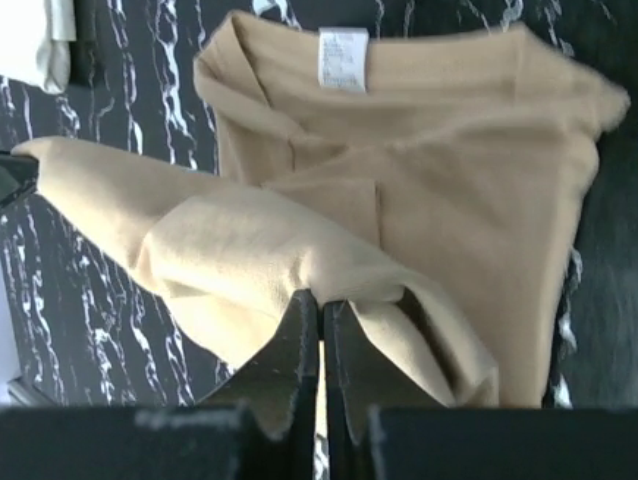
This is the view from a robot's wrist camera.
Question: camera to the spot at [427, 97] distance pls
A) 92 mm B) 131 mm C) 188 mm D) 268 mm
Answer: D

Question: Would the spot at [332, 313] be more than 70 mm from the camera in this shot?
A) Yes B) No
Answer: A

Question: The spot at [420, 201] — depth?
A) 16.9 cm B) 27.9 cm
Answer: B

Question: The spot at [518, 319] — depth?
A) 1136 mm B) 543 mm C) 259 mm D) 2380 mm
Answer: C

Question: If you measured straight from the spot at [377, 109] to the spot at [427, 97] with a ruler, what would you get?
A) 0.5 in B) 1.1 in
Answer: B

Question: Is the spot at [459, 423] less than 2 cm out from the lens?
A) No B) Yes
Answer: A

